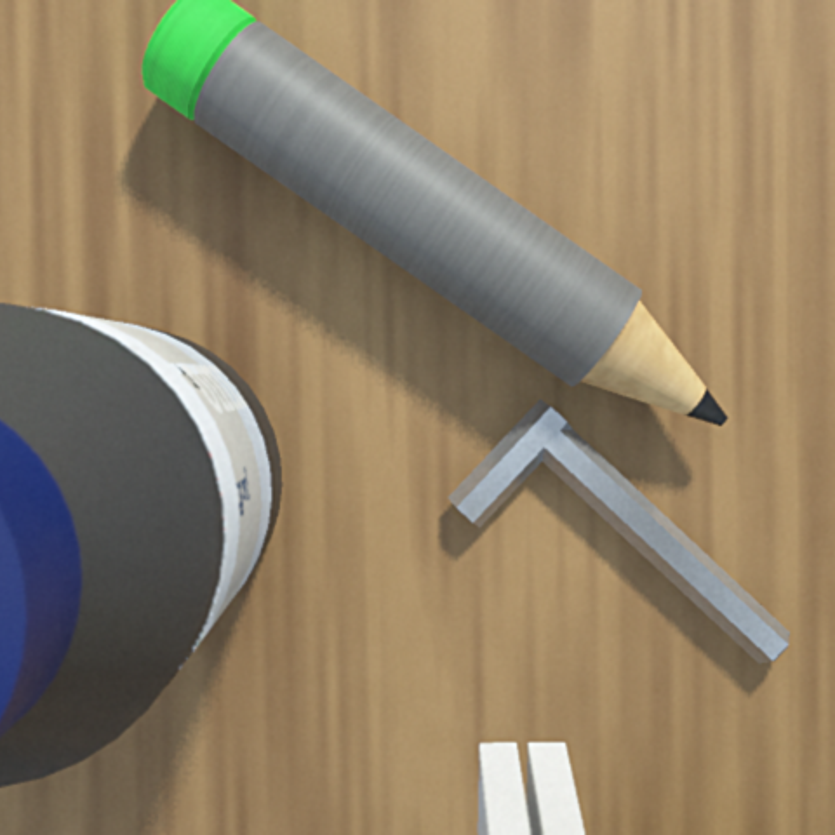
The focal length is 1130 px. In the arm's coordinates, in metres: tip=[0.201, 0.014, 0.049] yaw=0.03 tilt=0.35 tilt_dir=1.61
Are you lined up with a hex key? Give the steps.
Hex key: at (625, 517)
Spot straight below the gripper: (469, 611)
Gap right in the picture: about 0.021 m
Gap up in the picture: about 0.014 m
Picture right, in the arm's axes = (cos(yaw), sin(yaw)) = (cos(0.03), sin(0.03)) = (1.000, 0.030)
Picture up, in the arm's axes = (-sin(yaw), cos(yaw)) = (-0.030, 1.000)
Move = gap right * picture right + gap up * picture up = 0.021 * (1.000, 0.030) + 0.014 * (-0.030, 1.000) = (0.021, 0.015) m
Target = tip + move = (0.201, 0.014) + (0.021, 0.015) = (0.222, 0.029) m
Distance to move = sqrt(0.021^2 + 0.015^2) = 0.026 m
Lined up (within 0.02 m)? 0.026 >= 0.02, so no
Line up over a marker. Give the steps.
Marker: at (416, 204)
Spot straight below the gripper: (469, 611)
Gap right in the picture: about -0.007 m
Gap up in the picture: about 0.057 m
Picture right, in the arm's axes = (cos(yaw), sin(yaw)) = (cos(0.03), sin(0.03)) = (1.000, 0.030)
Picture up, in the arm's axes = (-sin(yaw), cos(yaw)) = (-0.030, 1.000)
Move = gap right * picture right + gap up * picture up = -0.007 * (1.000, 0.030) + 0.057 * (-0.030, 1.000) = (-0.009, 0.057) m
Target = tip + move = (0.201, 0.014) + (-0.009, 0.057) = (0.192, 0.071) m
Distance to move = sqrt((-0.009)^2 + 0.057^2) = 0.058 m
Already lined up (within 0.02 m)? 0.058 >= 0.02, so no
